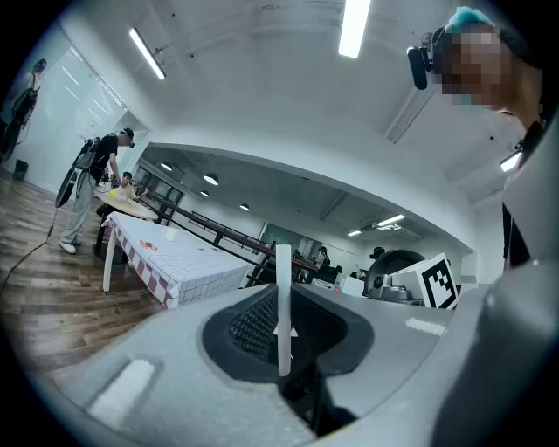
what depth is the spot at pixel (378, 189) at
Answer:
About 1586 mm.
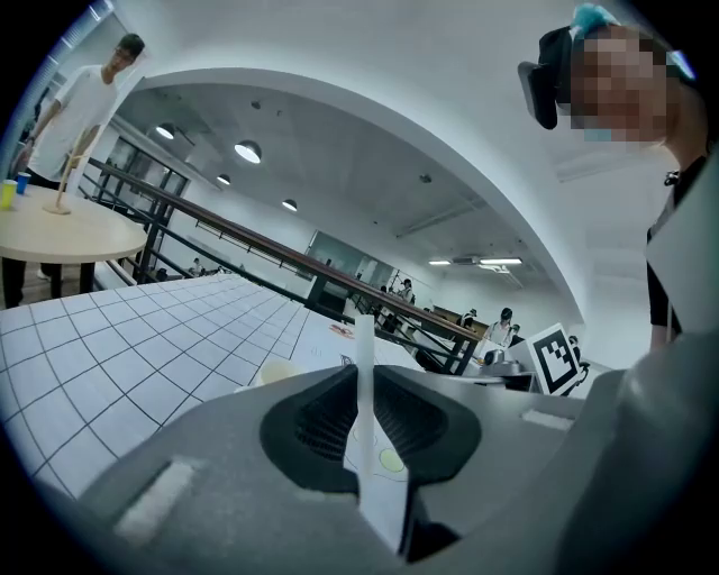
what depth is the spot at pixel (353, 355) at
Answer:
About 563 mm.
